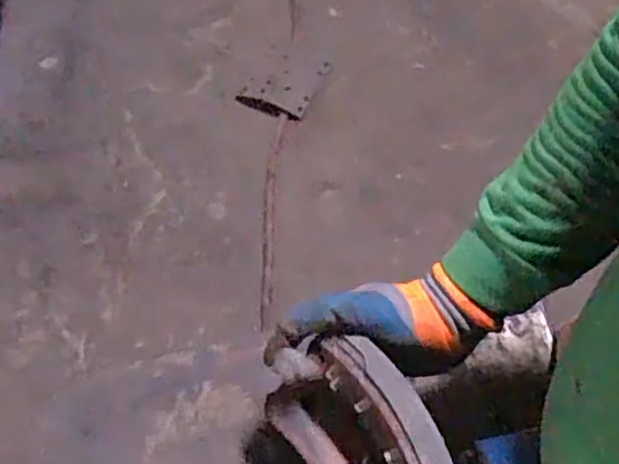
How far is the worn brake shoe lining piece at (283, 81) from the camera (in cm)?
172.7
